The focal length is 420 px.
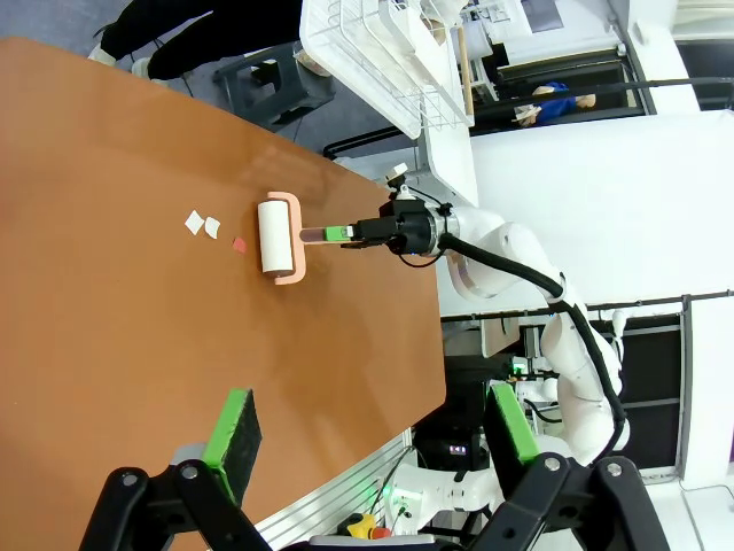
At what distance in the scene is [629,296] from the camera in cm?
193.6

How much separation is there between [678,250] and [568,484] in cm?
235.3

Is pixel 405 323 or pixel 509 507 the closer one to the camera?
pixel 509 507

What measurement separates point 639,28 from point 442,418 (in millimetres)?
3548

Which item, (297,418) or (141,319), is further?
(297,418)

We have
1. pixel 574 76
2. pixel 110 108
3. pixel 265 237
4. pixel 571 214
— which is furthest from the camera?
pixel 574 76

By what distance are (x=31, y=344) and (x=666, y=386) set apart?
410.6cm

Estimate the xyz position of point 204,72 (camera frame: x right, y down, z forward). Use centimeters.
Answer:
(-68.9, -88.8, 152.5)

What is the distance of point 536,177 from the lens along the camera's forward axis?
2.06m

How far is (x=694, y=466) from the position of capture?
7.807ft

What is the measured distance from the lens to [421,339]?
3.633 feet

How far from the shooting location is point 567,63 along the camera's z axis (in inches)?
112.49

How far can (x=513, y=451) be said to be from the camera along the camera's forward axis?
10.9 centimetres

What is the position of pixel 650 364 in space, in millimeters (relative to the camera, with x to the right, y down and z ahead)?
(2537, 739, 3060)

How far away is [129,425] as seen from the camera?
372 millimetres

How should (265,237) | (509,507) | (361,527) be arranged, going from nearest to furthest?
1. (509,507)
2. (265,237)
3. (361,527)

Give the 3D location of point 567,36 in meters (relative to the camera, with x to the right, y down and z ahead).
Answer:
(1.752, -2.144, 2.894)

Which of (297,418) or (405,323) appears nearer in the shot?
(297,418)

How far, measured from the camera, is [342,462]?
70.6 centimetres

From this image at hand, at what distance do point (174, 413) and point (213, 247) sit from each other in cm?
21.7

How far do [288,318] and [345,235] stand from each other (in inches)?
6.11

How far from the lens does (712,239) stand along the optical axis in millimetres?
1686

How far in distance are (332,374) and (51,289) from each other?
0.49 metres
